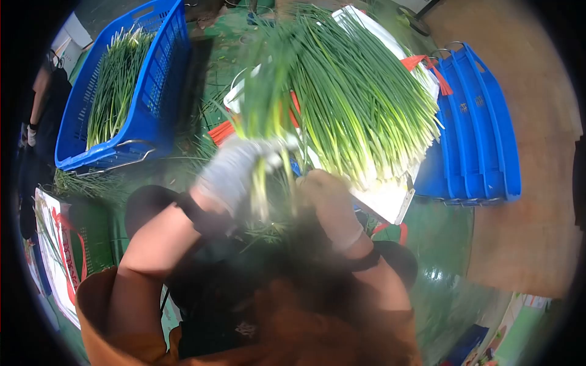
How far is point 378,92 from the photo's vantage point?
0.363 m

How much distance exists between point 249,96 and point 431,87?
2.091 feet

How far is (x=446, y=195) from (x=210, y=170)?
0.754 metres

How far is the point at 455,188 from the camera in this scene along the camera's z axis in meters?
0.502

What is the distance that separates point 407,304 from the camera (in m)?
0.240

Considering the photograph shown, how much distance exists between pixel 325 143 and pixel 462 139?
0.529 metres

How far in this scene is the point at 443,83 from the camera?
1.547 ft

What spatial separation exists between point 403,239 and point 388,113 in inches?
26.78

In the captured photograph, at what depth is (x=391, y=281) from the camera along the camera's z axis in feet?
0.787

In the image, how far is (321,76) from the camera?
343 mm

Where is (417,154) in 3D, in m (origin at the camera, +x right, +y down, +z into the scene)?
(0.263, -0.070, 0.375)

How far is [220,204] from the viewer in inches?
8.05

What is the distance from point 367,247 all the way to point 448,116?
0.638m

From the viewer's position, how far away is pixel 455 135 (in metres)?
0.496

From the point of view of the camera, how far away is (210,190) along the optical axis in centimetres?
19.3

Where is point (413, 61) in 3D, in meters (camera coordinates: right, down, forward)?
(0.383, -0.428, 0.467)

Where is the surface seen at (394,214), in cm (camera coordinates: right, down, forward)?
(20.0, 6.8, 37.3)
